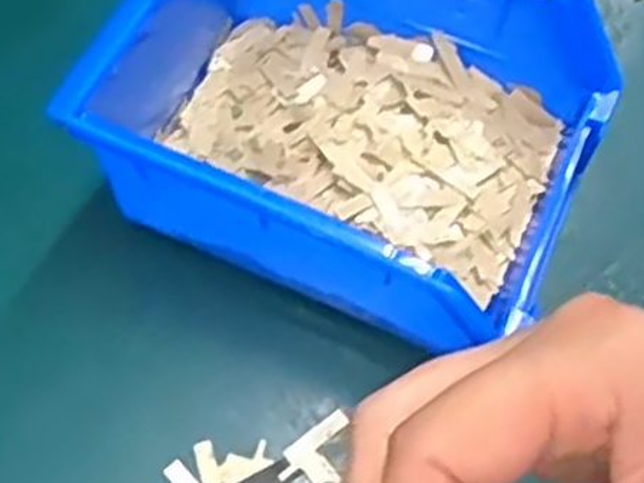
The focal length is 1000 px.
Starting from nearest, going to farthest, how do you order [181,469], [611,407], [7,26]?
1. [611,407]
2. [181,469]
3. [7,26]

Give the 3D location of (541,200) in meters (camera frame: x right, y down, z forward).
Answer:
(0.070, -0.013, 0.320)

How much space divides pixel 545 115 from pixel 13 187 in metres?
0.177

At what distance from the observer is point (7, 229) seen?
0.324m

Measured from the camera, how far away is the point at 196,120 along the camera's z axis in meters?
0.335

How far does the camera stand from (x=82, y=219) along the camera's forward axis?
32.5cm

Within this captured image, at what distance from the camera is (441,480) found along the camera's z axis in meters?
0.179

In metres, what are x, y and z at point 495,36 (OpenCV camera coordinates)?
(0.055, -0.065, 0.315)

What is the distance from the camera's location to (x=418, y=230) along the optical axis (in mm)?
307

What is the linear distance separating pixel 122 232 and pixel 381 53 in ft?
0.337

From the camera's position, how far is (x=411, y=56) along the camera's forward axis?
0.326m

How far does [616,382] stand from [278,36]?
0.679 ft

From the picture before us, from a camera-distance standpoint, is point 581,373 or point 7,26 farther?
point 7,26

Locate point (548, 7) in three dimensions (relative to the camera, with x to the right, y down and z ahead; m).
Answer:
(0.067, -0.069, 0.296)

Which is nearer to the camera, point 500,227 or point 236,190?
point 236,190

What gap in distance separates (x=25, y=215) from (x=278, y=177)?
8.4 cm

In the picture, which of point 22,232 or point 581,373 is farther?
point 22,232

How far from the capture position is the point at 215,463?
0.296 metres

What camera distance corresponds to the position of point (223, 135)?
33.1 cm

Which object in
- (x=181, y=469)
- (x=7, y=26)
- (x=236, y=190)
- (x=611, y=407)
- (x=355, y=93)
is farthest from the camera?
(x=7, y=26)

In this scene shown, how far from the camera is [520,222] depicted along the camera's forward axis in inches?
12.46

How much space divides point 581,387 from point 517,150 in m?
0.159

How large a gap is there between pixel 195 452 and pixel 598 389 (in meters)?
0.153
